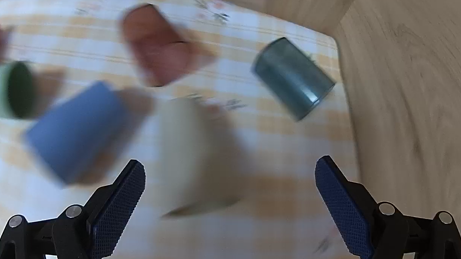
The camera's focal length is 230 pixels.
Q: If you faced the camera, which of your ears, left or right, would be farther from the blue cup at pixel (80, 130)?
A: left
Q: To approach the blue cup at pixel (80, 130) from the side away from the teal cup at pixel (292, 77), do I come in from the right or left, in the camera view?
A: left
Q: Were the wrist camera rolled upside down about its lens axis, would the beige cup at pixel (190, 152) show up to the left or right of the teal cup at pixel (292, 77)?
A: right
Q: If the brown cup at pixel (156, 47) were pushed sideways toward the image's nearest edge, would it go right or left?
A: left
